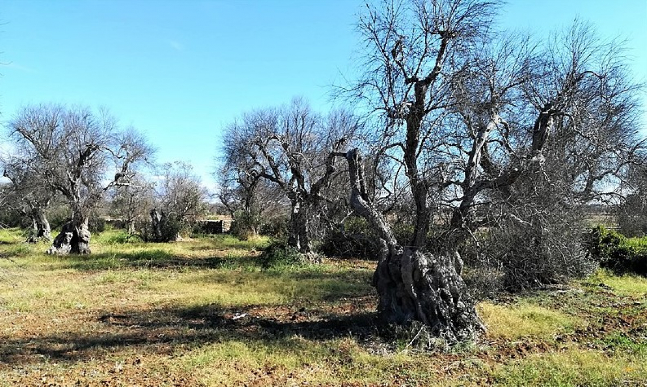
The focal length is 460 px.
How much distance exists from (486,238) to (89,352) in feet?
20.3

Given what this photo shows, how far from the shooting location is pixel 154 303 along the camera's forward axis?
945 cm

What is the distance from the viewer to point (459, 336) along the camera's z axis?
6.19 m

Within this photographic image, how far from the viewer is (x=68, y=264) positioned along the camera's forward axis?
15883mm

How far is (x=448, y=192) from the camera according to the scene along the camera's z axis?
7609 millimetres

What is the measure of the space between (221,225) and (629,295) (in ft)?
87.4

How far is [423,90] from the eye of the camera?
6.86 metres

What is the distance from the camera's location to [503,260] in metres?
8.65

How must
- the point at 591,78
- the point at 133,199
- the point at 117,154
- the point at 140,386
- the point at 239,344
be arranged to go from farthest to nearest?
the point at 133,199 > the point at 117,154 > the point at 591,78 > the point at 239,344 > the point at 140,386

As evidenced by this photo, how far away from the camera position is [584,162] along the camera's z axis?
30.3 ft

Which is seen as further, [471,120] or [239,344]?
[471,120]

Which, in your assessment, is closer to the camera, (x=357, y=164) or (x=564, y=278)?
(x=357, y=164)

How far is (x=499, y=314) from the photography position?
7.64 meters

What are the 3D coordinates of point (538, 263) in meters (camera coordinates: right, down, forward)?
(4.70, 1.53, 10.03)

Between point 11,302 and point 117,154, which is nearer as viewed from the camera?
point 11,302

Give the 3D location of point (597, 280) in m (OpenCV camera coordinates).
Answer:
(7.28, 2.31, 12.17)

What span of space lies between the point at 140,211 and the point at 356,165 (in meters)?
29.4

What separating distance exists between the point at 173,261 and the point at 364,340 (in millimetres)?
12298

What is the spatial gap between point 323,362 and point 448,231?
9.33 feet

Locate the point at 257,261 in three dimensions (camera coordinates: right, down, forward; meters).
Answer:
(-2.36, 2.44, 16.47)

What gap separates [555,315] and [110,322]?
25.1 feet

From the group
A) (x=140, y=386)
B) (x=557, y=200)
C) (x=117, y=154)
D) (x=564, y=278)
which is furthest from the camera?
(x=117, y=154)

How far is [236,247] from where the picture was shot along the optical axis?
22.7 meters
